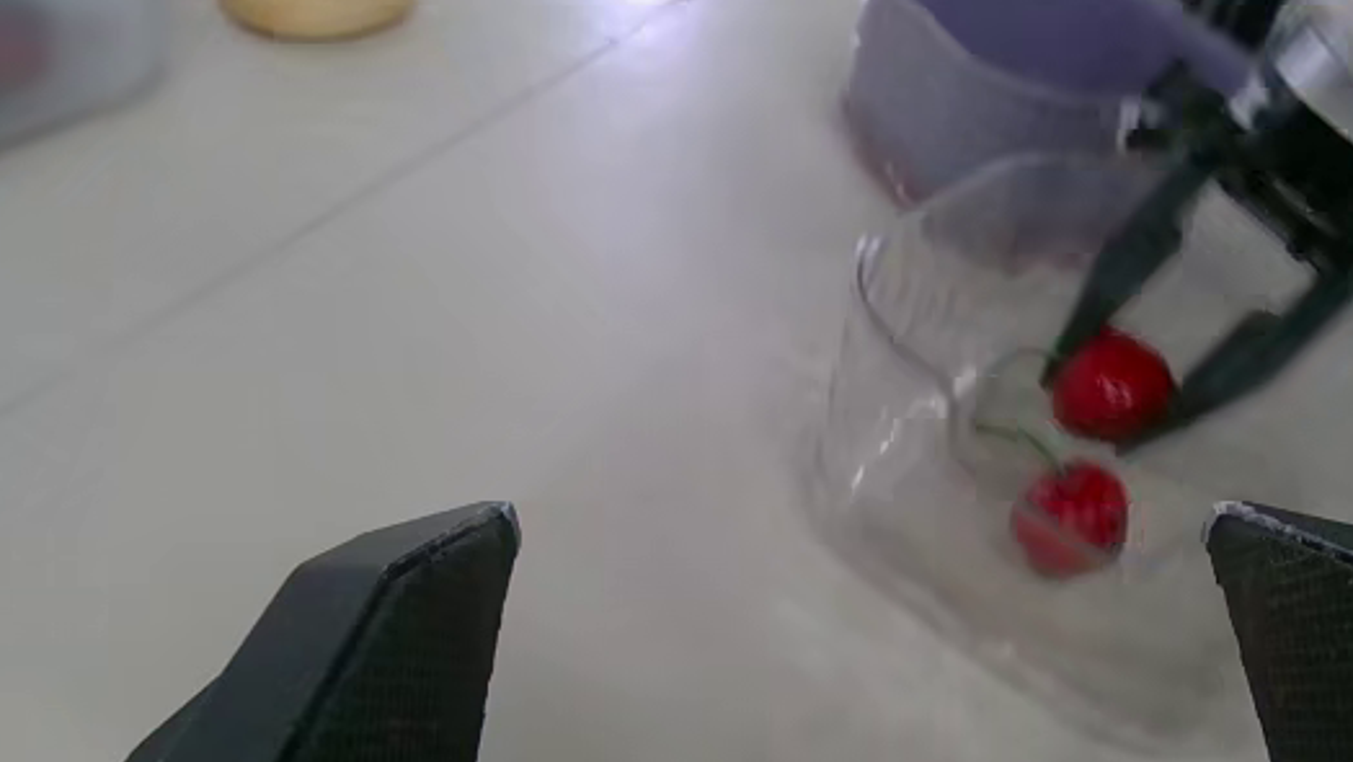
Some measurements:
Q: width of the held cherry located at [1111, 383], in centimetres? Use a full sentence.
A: In reality, the held cherry located at [1111, 383] is 3.1 centimetres wide.
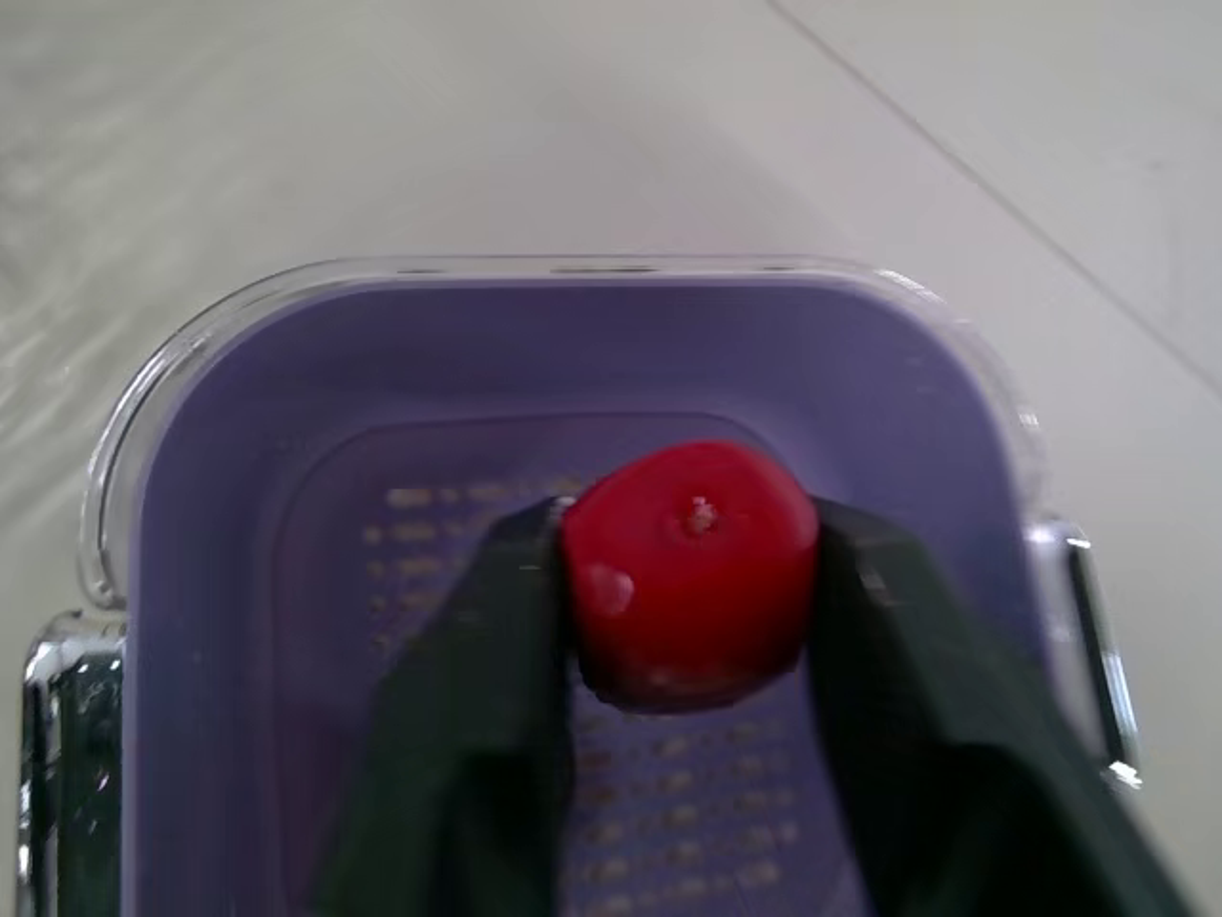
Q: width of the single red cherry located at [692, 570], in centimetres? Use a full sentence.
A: In reality, the single red cherry located at [692, 570] is 2.6 centimetres wide.
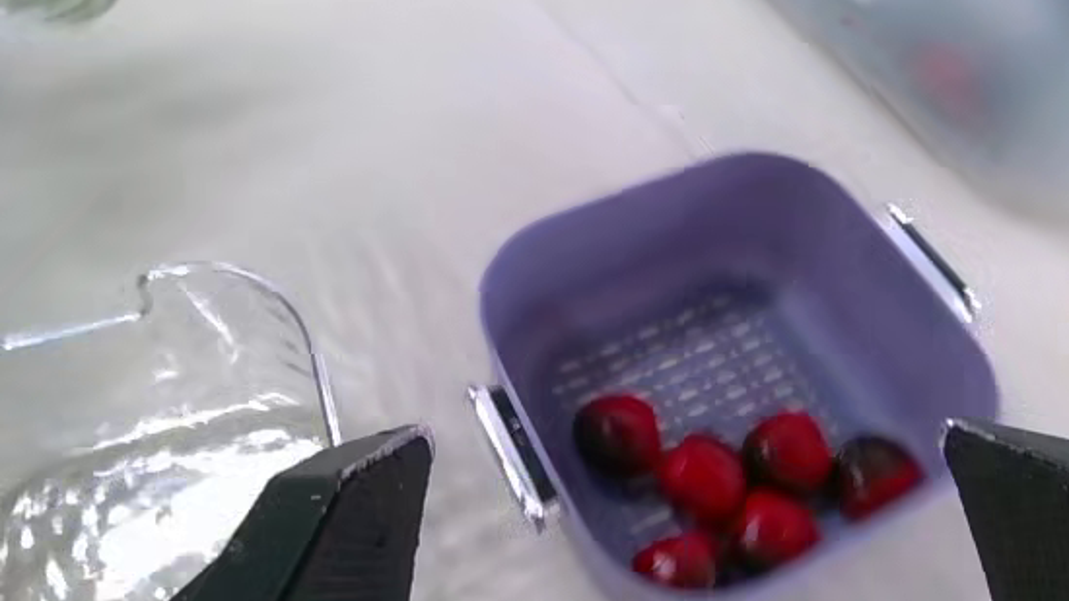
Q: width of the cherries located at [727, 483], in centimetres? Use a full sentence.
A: In reality, the cherries located at [727, 483] is 3.0 centimetres wide.
